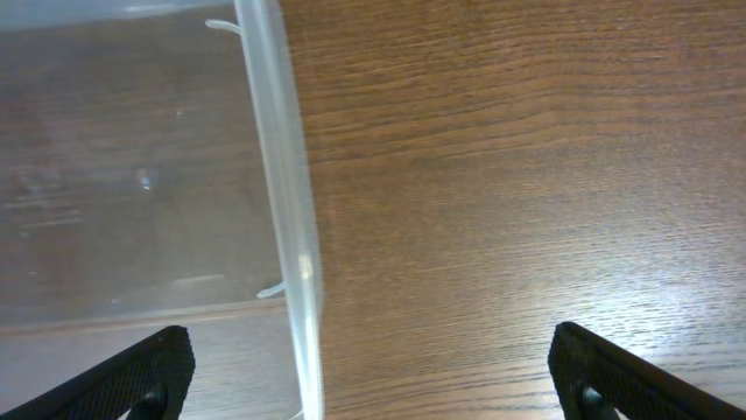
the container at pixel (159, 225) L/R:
Left
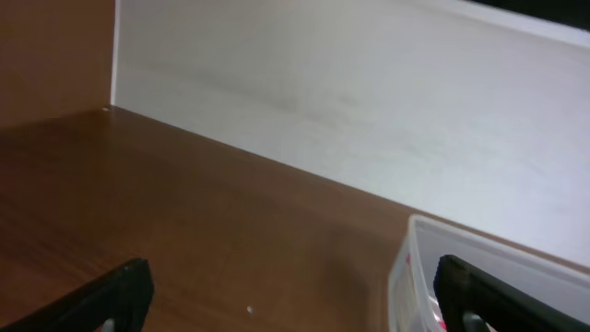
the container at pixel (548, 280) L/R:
Right
